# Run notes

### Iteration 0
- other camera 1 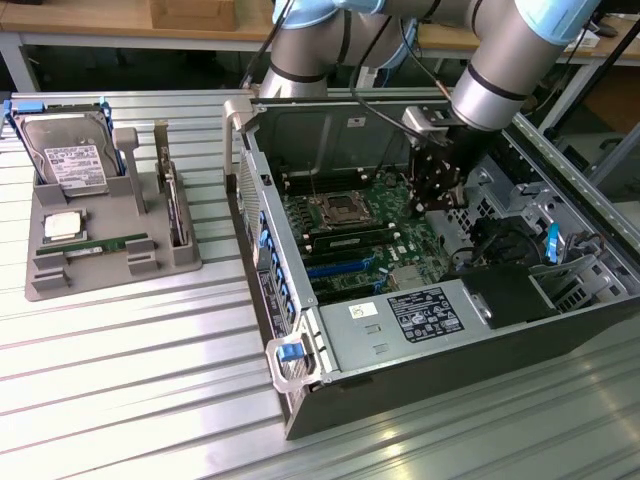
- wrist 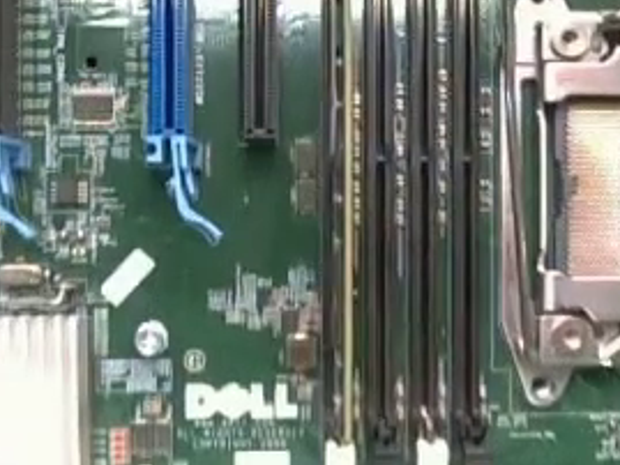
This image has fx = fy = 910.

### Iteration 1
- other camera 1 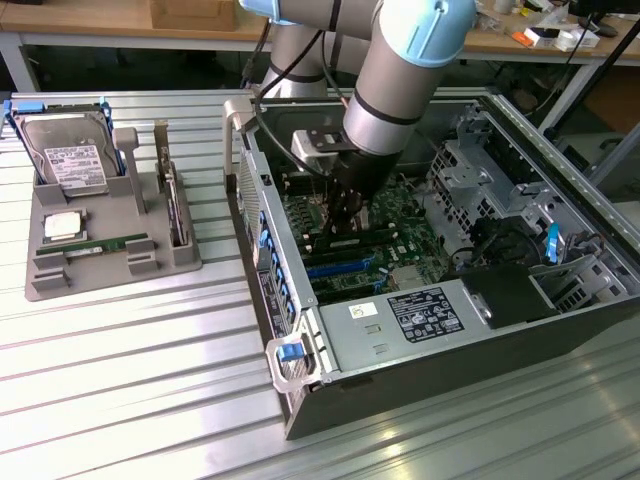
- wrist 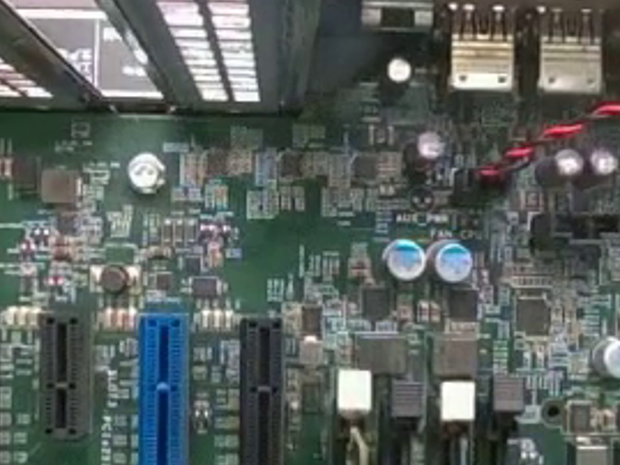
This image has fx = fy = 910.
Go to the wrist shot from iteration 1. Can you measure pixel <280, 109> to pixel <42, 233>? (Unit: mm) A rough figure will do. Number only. 57
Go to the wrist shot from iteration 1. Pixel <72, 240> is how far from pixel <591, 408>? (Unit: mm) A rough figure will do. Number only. 117
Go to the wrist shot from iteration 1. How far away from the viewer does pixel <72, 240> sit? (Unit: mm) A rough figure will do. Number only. 193
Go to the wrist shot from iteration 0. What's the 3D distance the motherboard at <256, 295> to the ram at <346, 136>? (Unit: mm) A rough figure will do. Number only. 43
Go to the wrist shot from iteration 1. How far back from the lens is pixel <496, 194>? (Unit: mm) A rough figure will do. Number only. 195
